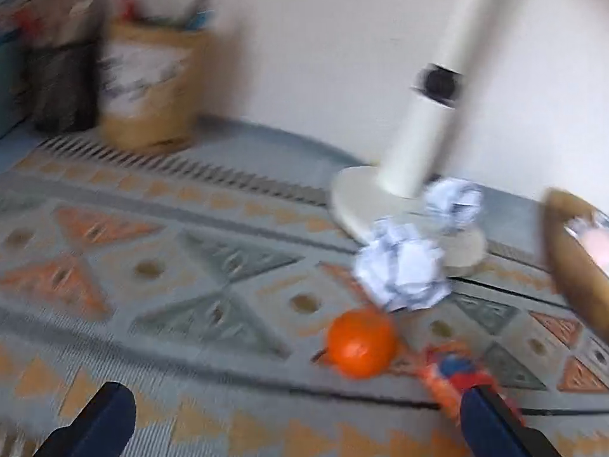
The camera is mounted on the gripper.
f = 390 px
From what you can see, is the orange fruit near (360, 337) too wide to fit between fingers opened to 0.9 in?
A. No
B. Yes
B. Yes
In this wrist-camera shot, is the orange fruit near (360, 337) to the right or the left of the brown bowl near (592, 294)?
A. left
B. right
A. left
